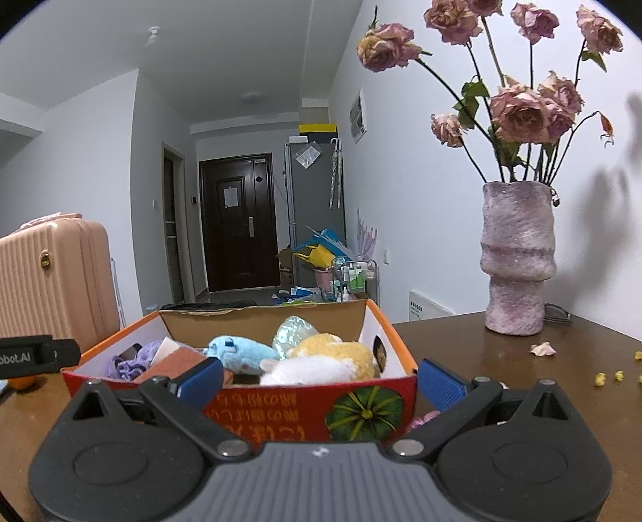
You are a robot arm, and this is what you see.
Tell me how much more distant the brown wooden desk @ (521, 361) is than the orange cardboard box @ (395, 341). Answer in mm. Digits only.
58

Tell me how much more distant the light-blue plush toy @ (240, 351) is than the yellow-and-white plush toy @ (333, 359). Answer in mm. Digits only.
40

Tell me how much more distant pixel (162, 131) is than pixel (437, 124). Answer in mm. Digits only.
2369

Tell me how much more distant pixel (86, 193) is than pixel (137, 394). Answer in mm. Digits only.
1989

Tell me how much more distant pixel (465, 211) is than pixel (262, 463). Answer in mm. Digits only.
850

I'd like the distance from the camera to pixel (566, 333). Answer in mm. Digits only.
375

